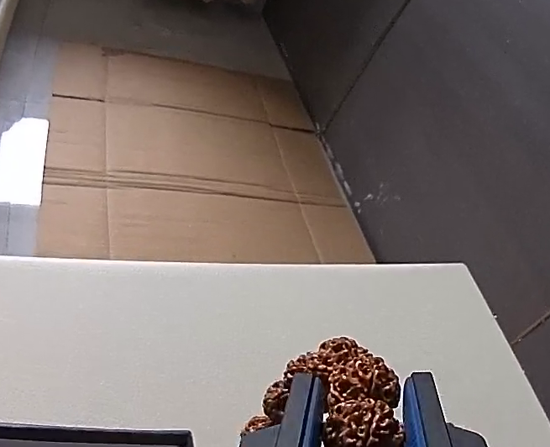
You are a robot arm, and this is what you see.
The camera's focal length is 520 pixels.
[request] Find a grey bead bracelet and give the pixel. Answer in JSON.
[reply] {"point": null}
[request] In the actual world, the white table @ (144, 326) is how far from the surface at (154, 304) in metres? Answer in JSON.
[reply] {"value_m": 0.017}
[request] Which is the more distant of the surface at (2, 428) and the surface at (443, 326)? Answer in JSON.
[reply] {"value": "surface at (443, 326)"}
